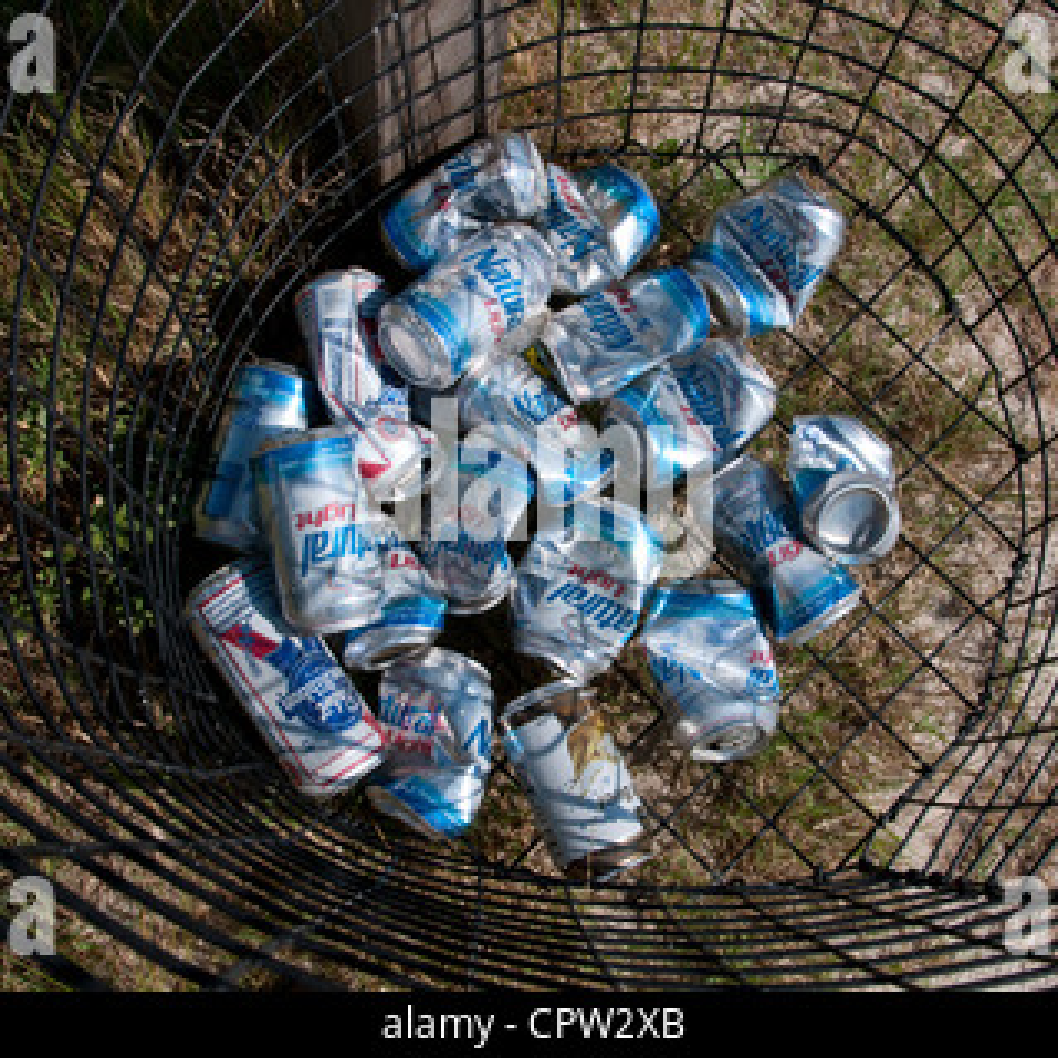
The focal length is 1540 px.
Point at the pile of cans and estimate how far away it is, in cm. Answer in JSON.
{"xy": [532, 499], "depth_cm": 81.0}
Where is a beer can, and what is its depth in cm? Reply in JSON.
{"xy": [283, 681], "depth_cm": 73.6}
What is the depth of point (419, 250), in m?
0.822
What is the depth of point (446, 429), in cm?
81.6
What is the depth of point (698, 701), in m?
0.778
